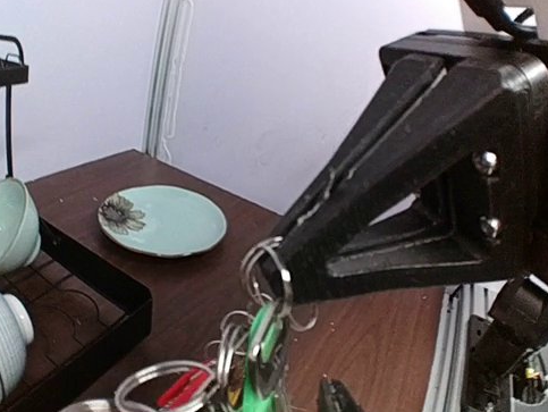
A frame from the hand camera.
**Question:** please estimate depth for the spot at (541,286)
Options: 54.6 cm | 35.9 cm
**Answer:** 35.9 cm

**Question:** How far from the camera would you say the spot at (393,122) is?
Options: 4.5 cm | 9.6 cm | 2.2 cm | 1.0 cm
**Answer:** 9.6 cm

**Question:** The spot at (454,258) vs the spot at (405,359): is the first one farther from the camera?
Options: Yes | No
**Answer:** No

**Question:** Depth to the spot at (275,249), please.
Options: 6.5 cm | 9.7 cm
**Answer:** 9.7 cm

**Question:** Is the spot at (490,61) less than 15 cm from the camera?
Options: Yes | No
**Answer:** Yes

**Question:** So how far away from us is the spot at (534,206) in this picture?
Options: 1.4 cm | 9.0 cm | 4.8 cm | 2.6 cm
**Answer:** 9.0 cm

